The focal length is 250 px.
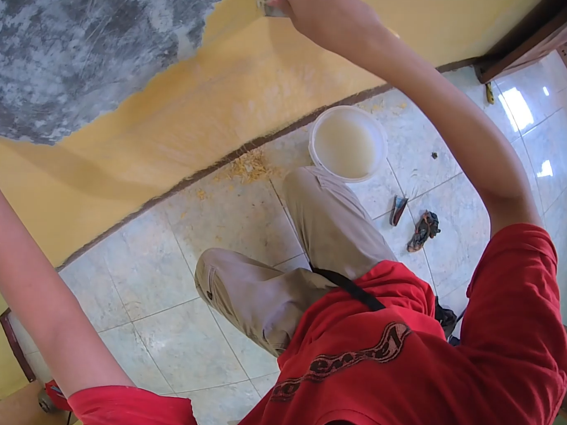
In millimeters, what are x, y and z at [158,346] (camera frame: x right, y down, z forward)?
(-533, 586, 896)

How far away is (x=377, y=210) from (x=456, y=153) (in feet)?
2.01

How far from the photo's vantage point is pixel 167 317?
885 millimetres

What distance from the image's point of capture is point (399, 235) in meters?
0.82

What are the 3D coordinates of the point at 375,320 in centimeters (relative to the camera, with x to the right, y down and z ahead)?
(12.6, 14.1, 30.1)

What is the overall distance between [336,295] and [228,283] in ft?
0.84

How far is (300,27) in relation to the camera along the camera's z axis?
0.696 feet

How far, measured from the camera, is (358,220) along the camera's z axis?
53.3 cm

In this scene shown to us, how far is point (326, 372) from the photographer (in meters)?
0.25

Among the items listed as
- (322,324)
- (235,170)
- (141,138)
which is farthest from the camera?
(235,170)

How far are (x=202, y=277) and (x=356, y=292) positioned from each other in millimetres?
393

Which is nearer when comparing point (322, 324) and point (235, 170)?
point (322, 324)

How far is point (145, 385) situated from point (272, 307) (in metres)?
0.96

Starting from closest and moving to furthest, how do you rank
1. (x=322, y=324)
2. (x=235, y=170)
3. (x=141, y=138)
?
(x=141, y=138) < (x=322, y=324) < (x=235, y=170)

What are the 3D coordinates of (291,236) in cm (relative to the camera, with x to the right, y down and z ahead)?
(2.8, 7.9, 85.1)

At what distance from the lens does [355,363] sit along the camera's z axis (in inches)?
9.21

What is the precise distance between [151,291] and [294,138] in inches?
31.91

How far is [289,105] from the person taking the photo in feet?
2.02

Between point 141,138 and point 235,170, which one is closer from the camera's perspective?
point 141,138

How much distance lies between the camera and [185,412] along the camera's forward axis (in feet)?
0.71

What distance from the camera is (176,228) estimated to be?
874 millimetres

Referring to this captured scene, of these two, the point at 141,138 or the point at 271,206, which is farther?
the point at 271,206

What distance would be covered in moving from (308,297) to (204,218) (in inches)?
18.86
